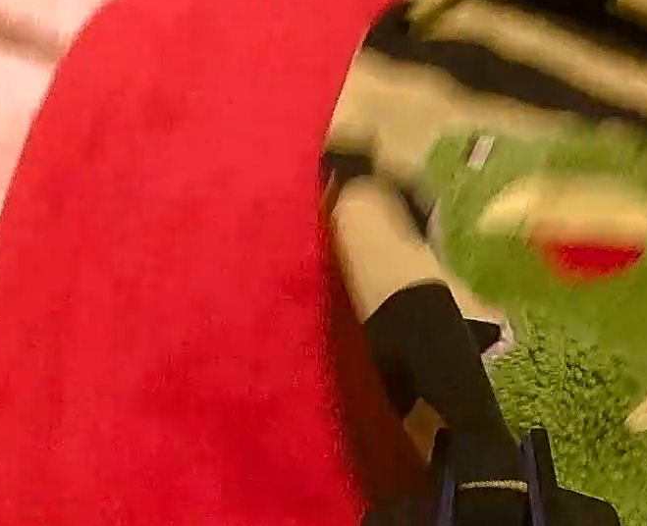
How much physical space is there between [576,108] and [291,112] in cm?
11.3

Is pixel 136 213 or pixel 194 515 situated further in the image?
pixel 136 213

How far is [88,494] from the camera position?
6.01 inches

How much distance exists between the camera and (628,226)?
7.37 inches

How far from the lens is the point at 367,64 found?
0.692 ft

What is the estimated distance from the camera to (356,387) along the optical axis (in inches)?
6.58

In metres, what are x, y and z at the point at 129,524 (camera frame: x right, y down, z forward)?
(-0.057, 0.069, 0.150)

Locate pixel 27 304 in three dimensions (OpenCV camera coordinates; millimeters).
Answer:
(-94, 11, 174)

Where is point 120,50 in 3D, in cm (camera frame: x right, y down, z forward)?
(-8.2, -8.1, 21.6)

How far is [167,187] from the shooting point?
0.191m

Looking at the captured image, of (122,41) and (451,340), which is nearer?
(451,340)

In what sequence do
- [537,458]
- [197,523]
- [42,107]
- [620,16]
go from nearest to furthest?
1. [537,458]
2. [197,523]
3. [42,107]
4. [620,16]

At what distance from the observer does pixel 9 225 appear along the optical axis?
7.22 inches

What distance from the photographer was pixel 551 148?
19.5 centimetres

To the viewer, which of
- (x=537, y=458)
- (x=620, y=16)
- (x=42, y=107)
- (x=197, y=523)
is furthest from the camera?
(x=620, y=16)

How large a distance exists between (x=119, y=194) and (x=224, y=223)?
0.038m

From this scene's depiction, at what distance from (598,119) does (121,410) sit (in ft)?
0.667

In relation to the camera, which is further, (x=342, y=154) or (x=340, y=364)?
(x=342, y=154)

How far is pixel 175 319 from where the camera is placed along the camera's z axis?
173 mm

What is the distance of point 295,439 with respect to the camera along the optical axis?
0.527 ft

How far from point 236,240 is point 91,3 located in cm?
15.5

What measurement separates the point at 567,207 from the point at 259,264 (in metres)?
0.100

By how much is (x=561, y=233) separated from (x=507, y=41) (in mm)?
98
